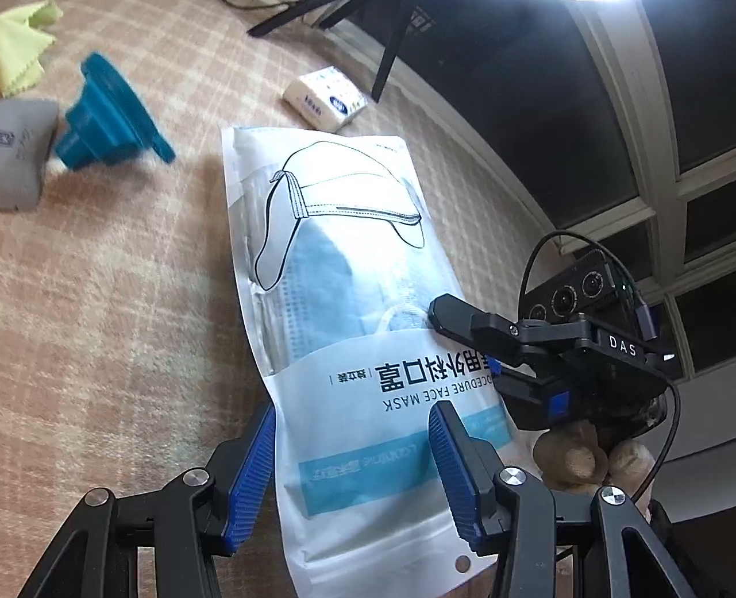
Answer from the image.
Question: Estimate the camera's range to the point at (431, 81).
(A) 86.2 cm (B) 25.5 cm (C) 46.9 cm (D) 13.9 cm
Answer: C

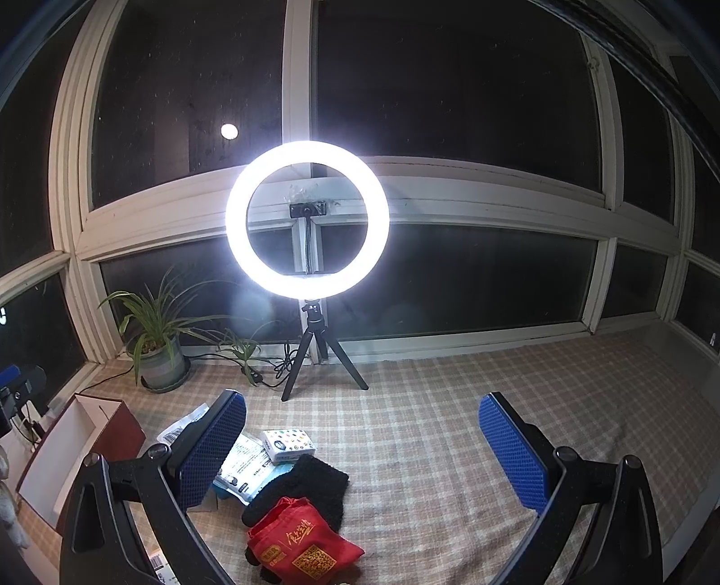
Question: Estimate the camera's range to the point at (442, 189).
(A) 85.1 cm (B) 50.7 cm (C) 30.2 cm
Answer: B

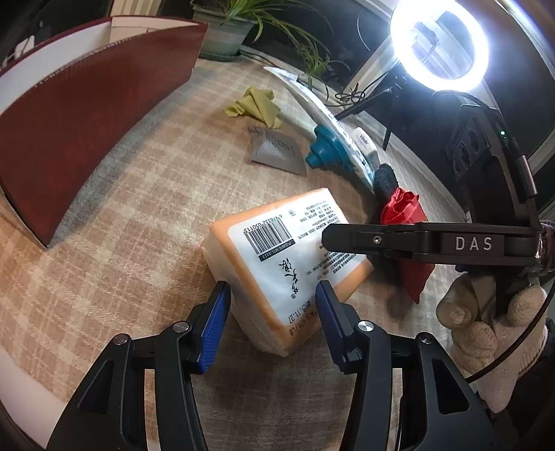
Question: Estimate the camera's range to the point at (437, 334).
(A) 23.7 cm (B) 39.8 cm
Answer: A

